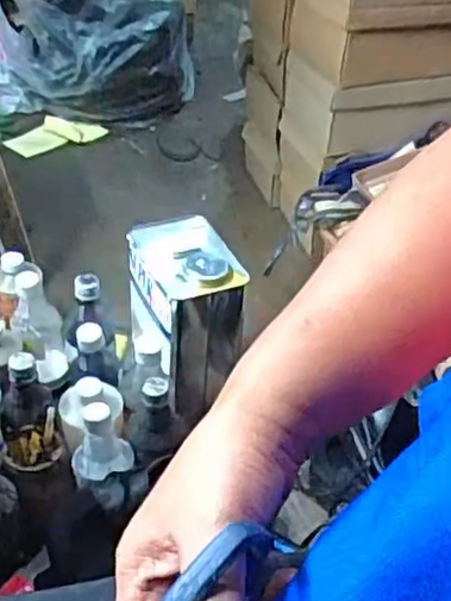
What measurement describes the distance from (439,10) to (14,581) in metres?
0.950

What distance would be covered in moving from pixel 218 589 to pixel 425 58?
1037mm

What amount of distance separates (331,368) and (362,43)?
87.2cm

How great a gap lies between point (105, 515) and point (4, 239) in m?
0.514

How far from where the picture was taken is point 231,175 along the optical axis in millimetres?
1484

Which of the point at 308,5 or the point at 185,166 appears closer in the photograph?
the point at 308,5

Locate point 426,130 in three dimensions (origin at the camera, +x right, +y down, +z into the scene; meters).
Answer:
(0.313, -0.261, 1.196)

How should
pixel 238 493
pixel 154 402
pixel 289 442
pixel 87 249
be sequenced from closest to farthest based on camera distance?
pixel 238 493 < pixel 289 442 < pixel 154 402 < pixel 87 249

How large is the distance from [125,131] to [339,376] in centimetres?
136.8

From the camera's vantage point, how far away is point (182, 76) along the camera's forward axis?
1.694 meters

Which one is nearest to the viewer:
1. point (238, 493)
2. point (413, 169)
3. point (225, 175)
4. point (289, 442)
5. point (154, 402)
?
point (238, 493)

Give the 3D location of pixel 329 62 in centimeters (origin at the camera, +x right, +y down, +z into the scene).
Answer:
(15.4, -35.0, 115.4)

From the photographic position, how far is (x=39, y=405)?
82.4 cm

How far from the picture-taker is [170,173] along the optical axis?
154.2cm

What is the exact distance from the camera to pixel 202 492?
288mm

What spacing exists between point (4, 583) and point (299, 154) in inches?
32.24

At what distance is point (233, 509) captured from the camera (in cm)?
27.6

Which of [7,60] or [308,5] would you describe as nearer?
[308,5]

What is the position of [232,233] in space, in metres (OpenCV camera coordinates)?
(0.012, -0.118, 1.362)

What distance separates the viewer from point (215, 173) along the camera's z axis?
1548 millimetres

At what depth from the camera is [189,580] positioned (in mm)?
247

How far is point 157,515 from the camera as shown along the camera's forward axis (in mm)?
296
